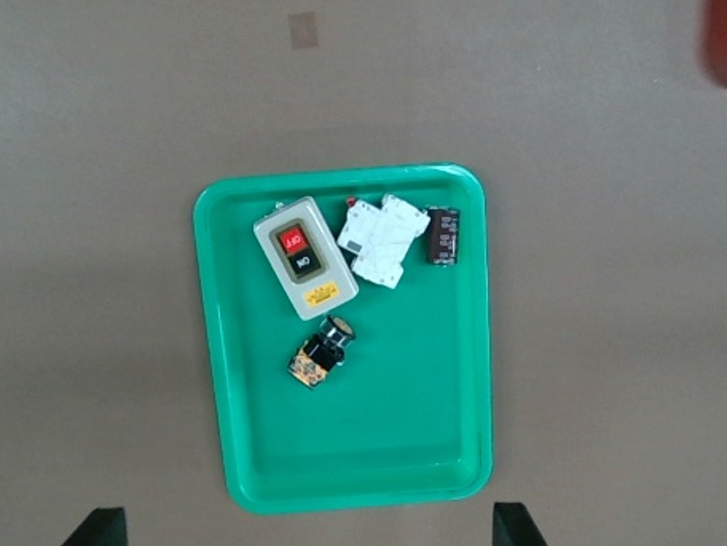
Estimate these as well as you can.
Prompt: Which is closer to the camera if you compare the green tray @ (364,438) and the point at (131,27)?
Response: the point at (131,27)

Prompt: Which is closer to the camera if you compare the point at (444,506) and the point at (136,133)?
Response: the point at (136,133)

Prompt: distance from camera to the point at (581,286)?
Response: about 61.2 centimeters

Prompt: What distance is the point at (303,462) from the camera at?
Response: about 63.3 centimeters

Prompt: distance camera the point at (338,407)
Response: about 62.3 centimeters

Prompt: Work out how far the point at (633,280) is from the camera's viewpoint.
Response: about 61.3 centimeters

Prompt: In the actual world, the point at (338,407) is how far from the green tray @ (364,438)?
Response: about 4.2 centimeters

